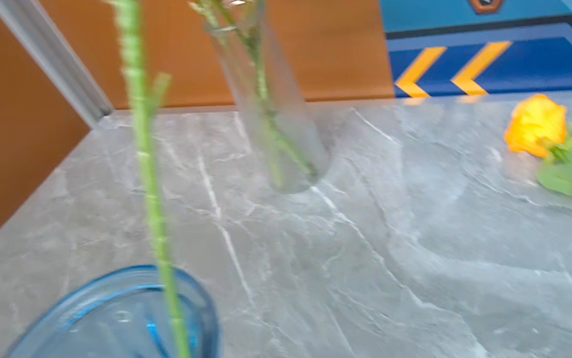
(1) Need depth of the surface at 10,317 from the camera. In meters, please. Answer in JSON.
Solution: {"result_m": 0.567}
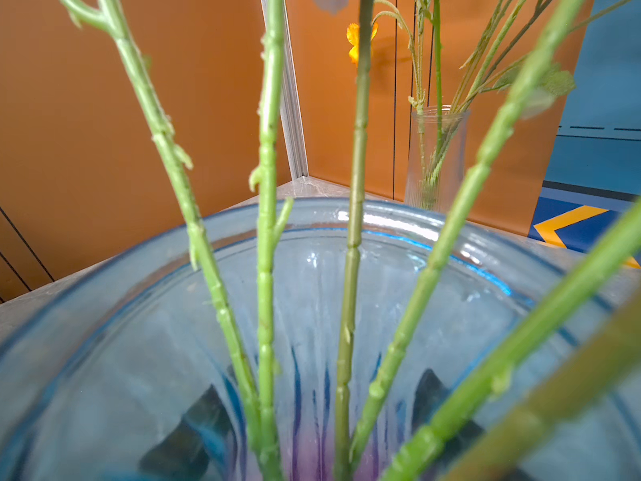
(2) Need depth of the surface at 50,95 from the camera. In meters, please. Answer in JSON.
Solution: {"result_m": 0.475}
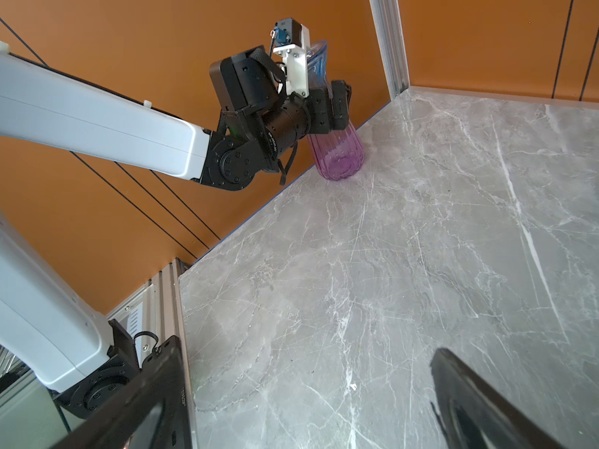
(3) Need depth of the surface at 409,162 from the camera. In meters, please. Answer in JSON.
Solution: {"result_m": 0.463}
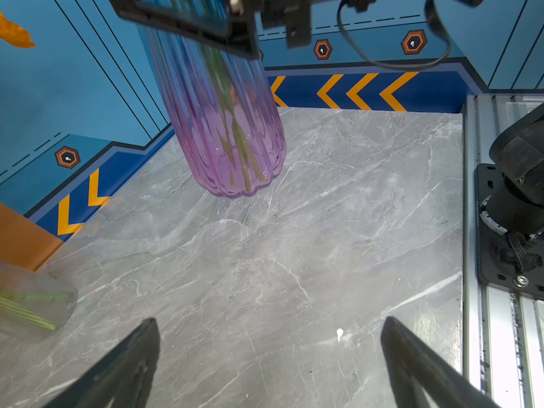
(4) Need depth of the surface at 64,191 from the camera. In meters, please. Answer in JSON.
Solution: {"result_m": 0.520}
